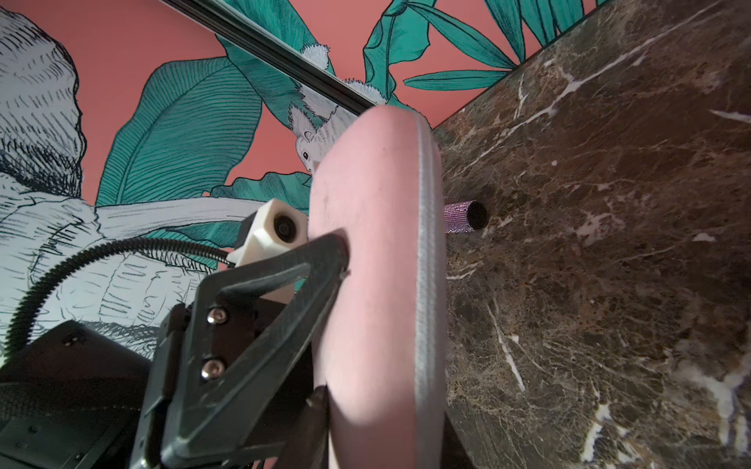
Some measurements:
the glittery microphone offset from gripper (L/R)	11 centimetres right
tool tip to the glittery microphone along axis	24 centimetres
